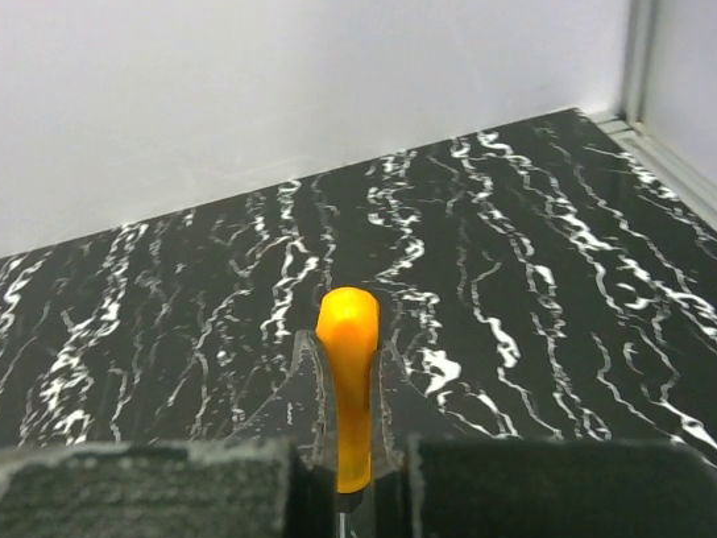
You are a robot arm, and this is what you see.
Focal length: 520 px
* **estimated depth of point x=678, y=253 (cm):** 42.5
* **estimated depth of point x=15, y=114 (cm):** 58.4
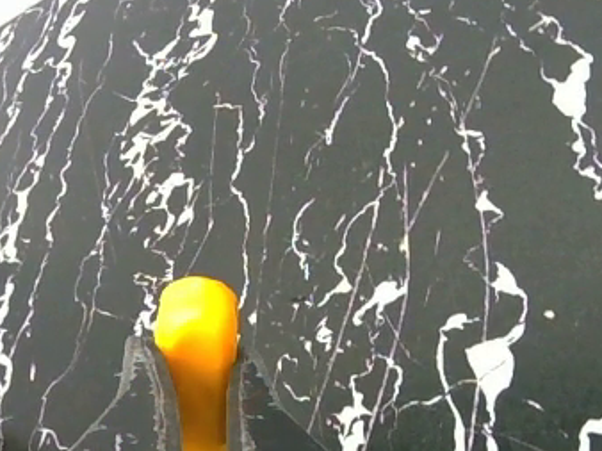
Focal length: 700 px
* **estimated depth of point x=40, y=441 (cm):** 29.7
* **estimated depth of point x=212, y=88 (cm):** 39.4
